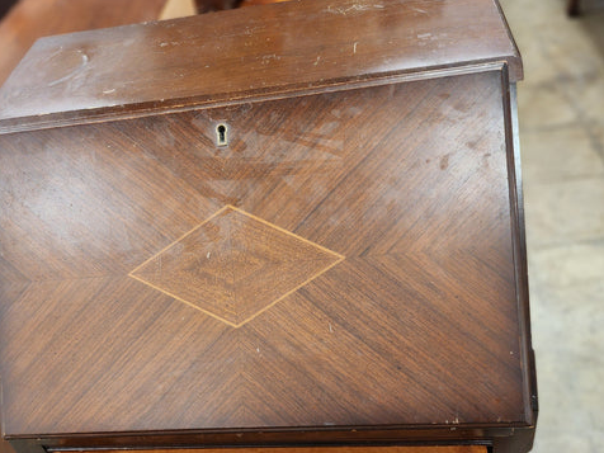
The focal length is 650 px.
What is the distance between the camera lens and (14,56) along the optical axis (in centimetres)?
165

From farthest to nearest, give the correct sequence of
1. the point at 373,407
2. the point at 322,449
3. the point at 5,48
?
the point at 5,48 > the point at 322,449 > the point at 373,407

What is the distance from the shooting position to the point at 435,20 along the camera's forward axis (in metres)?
1.00

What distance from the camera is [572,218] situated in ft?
7.80

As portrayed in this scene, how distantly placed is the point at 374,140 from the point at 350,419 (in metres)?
0.37

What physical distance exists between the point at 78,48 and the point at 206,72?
0.31 m

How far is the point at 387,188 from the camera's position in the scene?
89 centimetres

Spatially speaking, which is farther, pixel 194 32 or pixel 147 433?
pixel 194 32

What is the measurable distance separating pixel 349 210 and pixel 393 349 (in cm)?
20

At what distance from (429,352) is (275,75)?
44 cm

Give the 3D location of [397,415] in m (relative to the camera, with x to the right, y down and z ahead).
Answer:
(0.12, 0.25, 0.84)

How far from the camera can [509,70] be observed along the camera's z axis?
0.89 metres

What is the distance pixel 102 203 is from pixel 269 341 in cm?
32

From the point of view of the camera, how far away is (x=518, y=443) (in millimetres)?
882

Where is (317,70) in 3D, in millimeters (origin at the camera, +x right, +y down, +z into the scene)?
(20, -218, 943)

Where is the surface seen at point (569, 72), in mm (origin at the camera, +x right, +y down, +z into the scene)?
(1184, -677, 3110)

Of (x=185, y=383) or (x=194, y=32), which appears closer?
(x=185, y=383)

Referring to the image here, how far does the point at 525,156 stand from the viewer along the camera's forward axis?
2.68 metres

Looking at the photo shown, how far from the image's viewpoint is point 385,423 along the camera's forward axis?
84 cm

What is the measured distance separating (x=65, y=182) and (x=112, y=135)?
0.33ft

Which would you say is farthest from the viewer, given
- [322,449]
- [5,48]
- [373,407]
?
[5,48]

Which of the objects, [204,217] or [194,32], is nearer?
[204,217]

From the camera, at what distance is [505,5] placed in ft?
12.3
